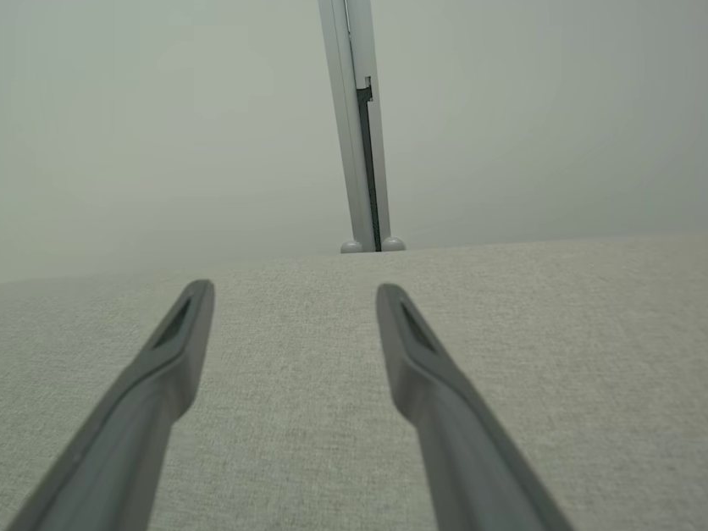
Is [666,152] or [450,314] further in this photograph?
[666,152]

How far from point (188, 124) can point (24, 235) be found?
0.49 m

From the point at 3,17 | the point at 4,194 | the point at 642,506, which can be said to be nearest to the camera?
the point at 642,506

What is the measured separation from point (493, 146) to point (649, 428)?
1.613 ft

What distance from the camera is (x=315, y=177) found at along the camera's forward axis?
681 millimetres

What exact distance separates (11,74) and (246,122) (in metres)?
0.44

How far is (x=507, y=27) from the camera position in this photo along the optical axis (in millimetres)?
559

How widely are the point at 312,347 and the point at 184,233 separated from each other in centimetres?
56.9

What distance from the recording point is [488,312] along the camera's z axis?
307 mm

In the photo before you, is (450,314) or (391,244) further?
(391,244)

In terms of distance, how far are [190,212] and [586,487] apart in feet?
2.32

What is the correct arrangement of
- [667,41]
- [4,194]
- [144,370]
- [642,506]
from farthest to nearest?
[4,194]
[667,41]
[642,506]
[144,370]

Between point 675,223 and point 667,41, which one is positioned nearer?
point 667,41

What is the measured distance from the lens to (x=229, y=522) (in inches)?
7.32

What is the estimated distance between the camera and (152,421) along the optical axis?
66 millimetres

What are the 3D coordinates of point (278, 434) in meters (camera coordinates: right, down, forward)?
(-0.042, 0.094, 0.226)

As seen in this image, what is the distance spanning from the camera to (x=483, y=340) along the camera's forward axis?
279mm

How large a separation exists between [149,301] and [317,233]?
0.38 metres

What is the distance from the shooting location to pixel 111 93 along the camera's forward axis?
64.4 cm

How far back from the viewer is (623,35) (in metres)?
0.55

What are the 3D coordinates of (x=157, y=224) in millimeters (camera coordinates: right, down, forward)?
(-375, -81, 754)

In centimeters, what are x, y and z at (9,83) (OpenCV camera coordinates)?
(-60.6, -32.5, 64.9)

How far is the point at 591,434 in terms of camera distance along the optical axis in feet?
0.70
